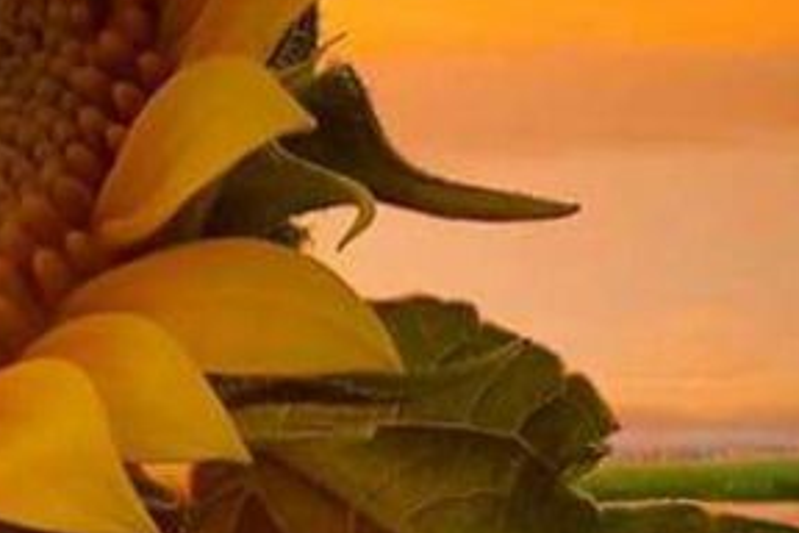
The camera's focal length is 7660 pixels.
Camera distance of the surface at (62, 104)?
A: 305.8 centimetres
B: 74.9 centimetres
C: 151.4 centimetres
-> B
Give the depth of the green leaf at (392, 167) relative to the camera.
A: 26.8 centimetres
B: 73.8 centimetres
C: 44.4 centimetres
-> B
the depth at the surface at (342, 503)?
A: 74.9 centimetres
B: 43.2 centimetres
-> A
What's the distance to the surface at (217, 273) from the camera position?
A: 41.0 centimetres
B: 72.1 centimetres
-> B
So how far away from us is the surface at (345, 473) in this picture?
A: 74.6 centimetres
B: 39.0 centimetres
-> A
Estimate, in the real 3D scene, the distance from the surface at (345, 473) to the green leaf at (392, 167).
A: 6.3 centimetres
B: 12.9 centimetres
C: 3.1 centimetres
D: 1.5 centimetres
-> C
